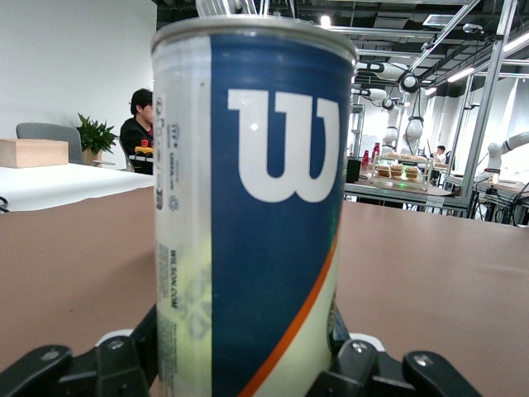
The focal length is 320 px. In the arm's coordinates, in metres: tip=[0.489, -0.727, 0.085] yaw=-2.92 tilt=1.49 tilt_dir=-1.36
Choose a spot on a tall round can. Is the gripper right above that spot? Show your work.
Tall round can: pixel (252, 90)
Going straight down, the gripper lands: below the image
Offset right in the image ~ -0.004 m
Offset up in the image ~ -0.072 m, after correcting for the viewing angle (in raw pixels, the point is above the landing spot)
Image right, in the arm's axes = (cos(yaw), sin(yaw)) = (cos(-2.92), sin(-2.92)) = (-0.976, -0.220)
Image up, in the arm's axes = (-sin(yaw), cos(yaw)) = (0.220, -0.976)
Move = offset right * image right + offset up * image up = -0.004 * (-0.976, -0.220) + (-0.072) * (0.220, -0.976) = (-0.012, 0.071) m
New position = tip + move = (0.489, -0.727) + (-0.012, 0.071) = (0.477, -0.656) m
Distance to move = sqrt((-0.012)**2 + 0.071**2) = 0.072 m
Lined up (within 0.02 m)? 0.072 >= 0.02, so no
